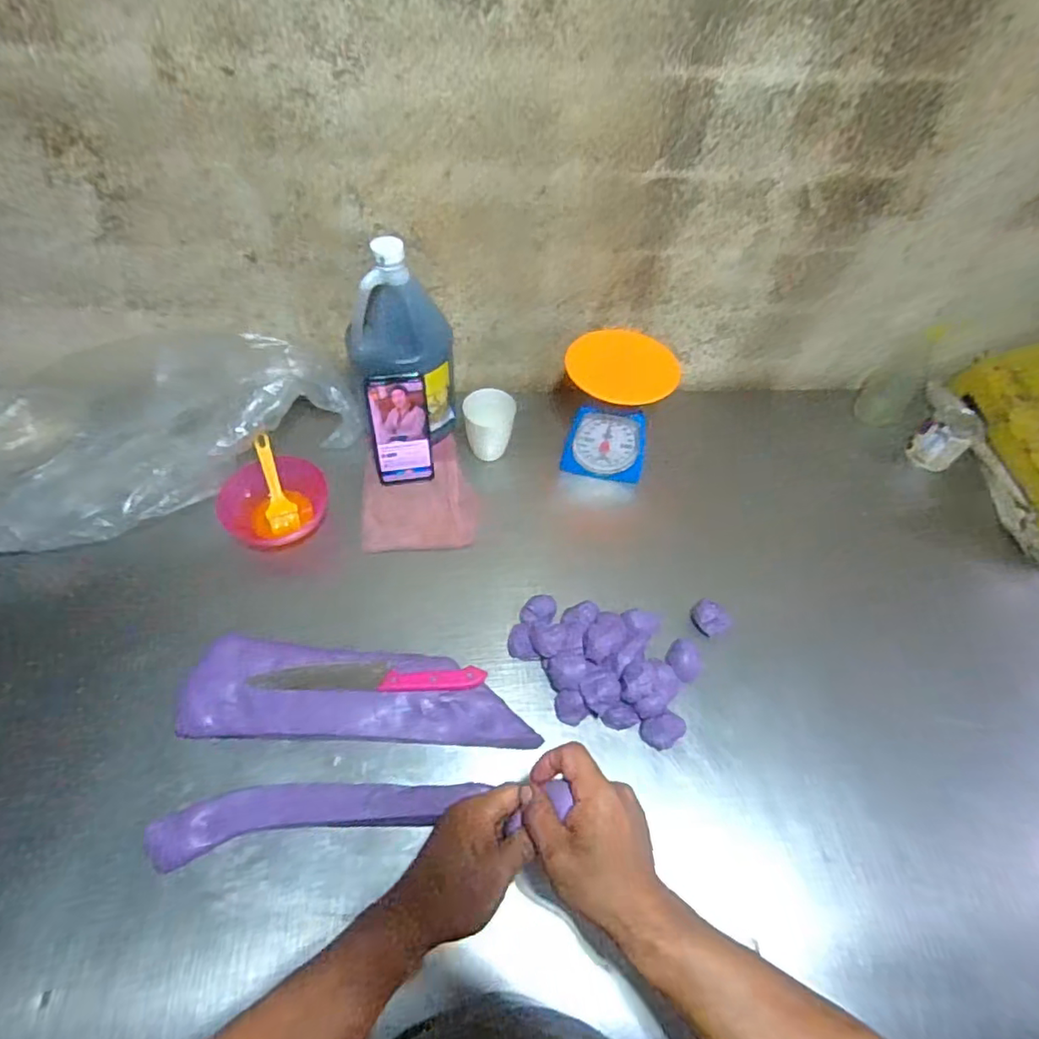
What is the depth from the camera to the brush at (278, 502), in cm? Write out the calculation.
Edge pixels: (265, 433), (283, 536)
Real size across the line of sight ≈ 14.6 cm
Size in pixels = √((283 - 265)² + (536 - 433)²) = 105 px
Focal length ≈ 570 px
Distance = focal length × real size / size in pixels = 570 × 14.6 / 105 = 79.3 cm
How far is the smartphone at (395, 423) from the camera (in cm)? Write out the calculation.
Edge pixels: (393, 377), (406, 482)
Real size across the line of sight ≈ 15.0 cm
Size in pixels = √((406 - 393)² + (482 - 377)²) = 106 px
Distance = focal length × real size / size in pixels = 570 × 15.0 / 106 = 80.7 cm
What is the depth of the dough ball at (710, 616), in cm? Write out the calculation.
Edge pixels: (696, 603), (722, 634)
Real size across the line of sight ≈ 5.3 cm
Size in pixels = √((722 - 696)² + (634 - 603)²) = 40 px
Distance = focal length × real size / size in pixels = 570 × 5.3 / 40 = 75.5 cm
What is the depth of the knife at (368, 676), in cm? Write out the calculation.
Edge pixels: (254, 676), (486, 680)
Real size across the line of sight ≈ 27.1 cm
Size in pixels = √((486 - 254)² + (680 - 676)²) = 232 px
Distance = focal length × real size / size in pixels = 570 × 27.1 / 232 = 66.6 cm
